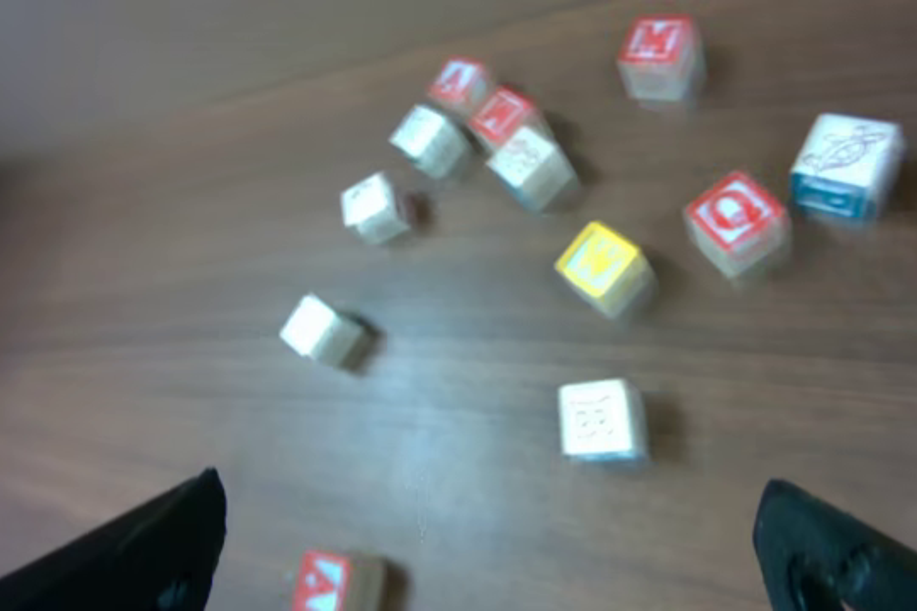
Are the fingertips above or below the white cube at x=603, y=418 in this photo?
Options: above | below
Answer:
below
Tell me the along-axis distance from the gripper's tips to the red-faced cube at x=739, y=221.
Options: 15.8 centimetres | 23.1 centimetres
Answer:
15.8 centimetres
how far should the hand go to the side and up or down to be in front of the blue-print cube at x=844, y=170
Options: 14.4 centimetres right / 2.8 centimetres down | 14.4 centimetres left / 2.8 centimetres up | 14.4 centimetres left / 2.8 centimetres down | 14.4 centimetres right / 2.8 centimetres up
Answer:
14.4 centimetres right / 2.8 centimetres up
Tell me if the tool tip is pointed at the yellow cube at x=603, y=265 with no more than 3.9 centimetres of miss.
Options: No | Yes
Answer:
No
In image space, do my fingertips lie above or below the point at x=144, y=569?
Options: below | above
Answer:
above
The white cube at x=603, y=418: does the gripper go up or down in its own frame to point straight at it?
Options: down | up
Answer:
down
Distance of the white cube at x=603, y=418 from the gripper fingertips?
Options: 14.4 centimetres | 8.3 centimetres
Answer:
14.4 centimetres
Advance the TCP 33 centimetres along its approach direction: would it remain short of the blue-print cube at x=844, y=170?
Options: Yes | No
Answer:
No
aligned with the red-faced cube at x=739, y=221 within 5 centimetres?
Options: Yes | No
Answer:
No
